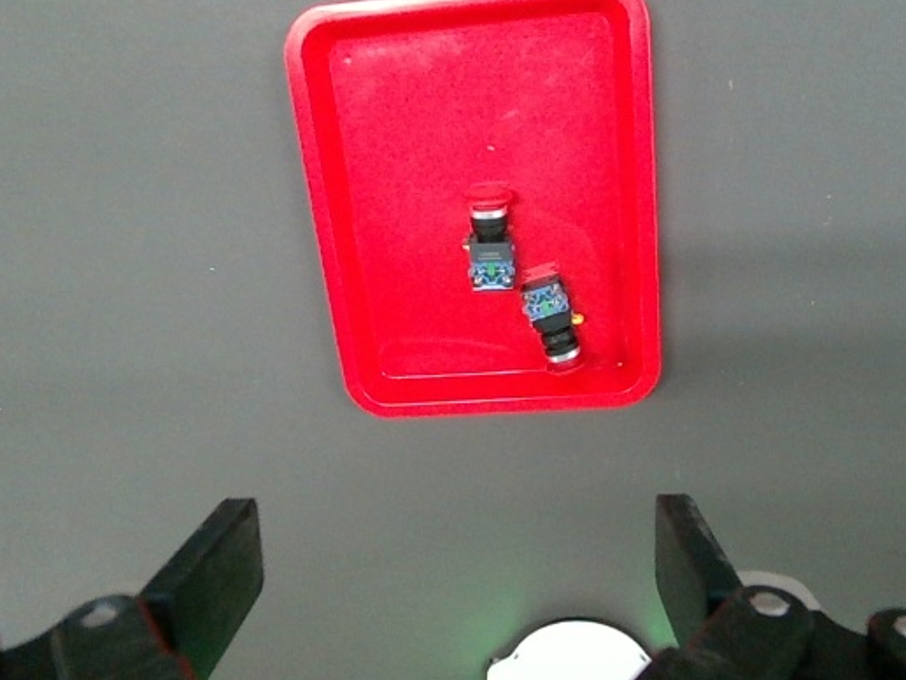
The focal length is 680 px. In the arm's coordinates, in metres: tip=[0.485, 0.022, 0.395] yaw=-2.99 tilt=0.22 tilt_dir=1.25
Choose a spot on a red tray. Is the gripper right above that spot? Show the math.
Red tray: at (430, 97)
Spot straight below the gripper: (539, 223)
Offset right in the image ≈ -0.084 m
Offset up in the image ≈ 0.101 m
Image right, in the arm's axes = (cos(yaw), sin(yaw)) = (cos(-2.99), sin(-2.99)) = (-0.989, -0.151)
Image up, in the arm's axes = (-sin(yaw), cos(yaw)) = (0.151, -0.989)
Move = offset right × image right + offset up × image up = -0.084 × (-0.989, -0.151) + 0.101 × (0.151, -0.989) = (0.098, -0.087) m
New position = tip + move = (0.485, 0.022) + (0.098, -0.087) = (0.583, -0.065) m
Distance to move = √(0.098² + (-0.087)²) = 0.131 m
Lined up (within 0.02 m)? 0.131 ≥ 0.02, so no
